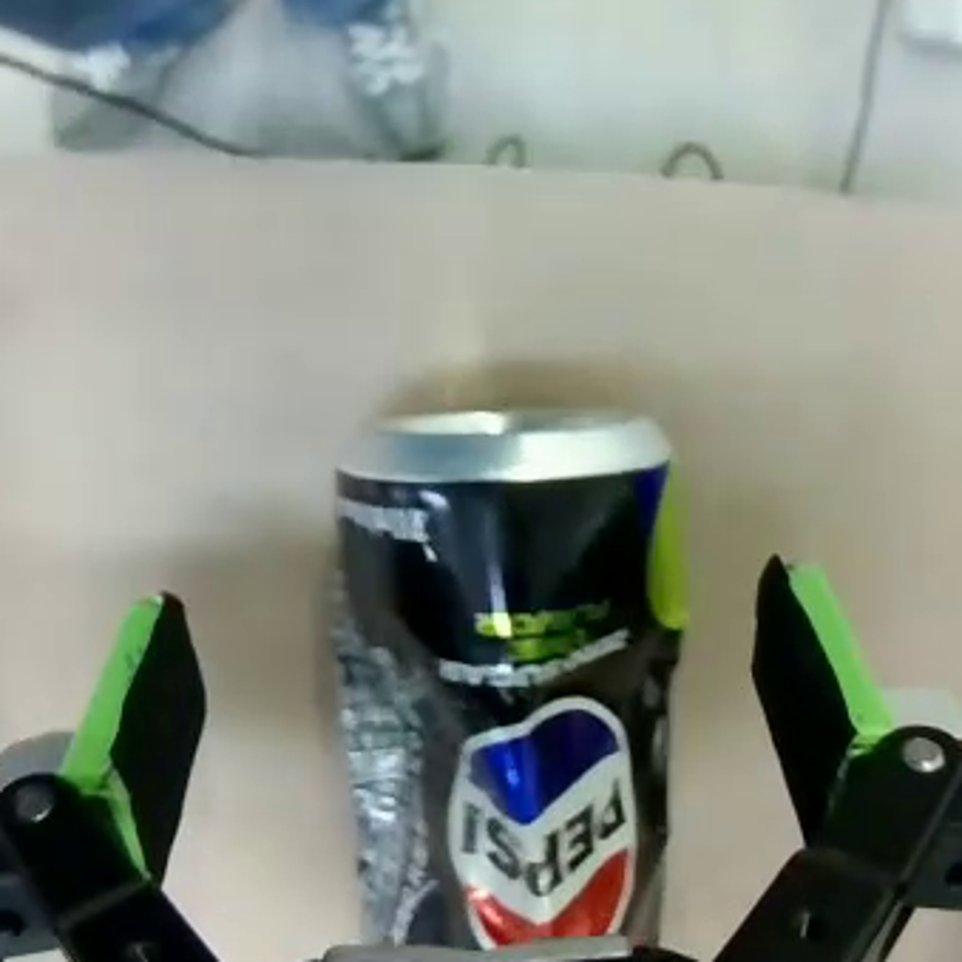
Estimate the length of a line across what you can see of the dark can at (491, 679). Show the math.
Actual size ≈ 4.9 cm
Edge pixels: (341, 679), (668, 679)
Apparent size = 668 - 341 = 327 px
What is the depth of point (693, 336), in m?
0.180
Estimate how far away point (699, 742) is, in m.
0.186
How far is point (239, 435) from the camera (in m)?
0.183
